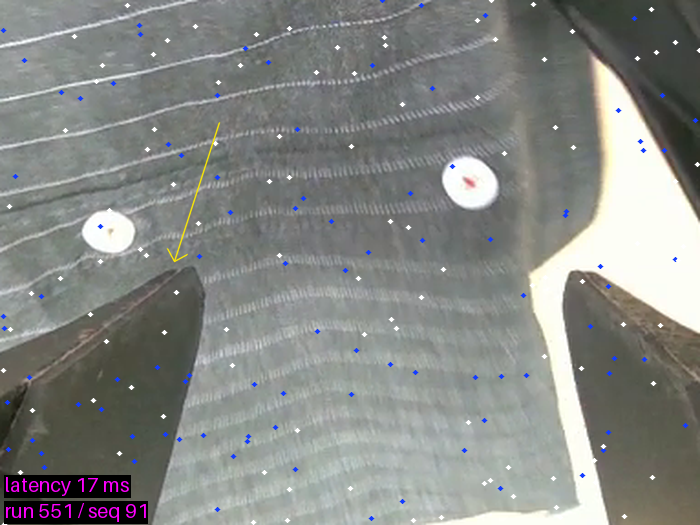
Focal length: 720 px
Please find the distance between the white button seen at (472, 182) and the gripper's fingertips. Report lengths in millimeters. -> 52
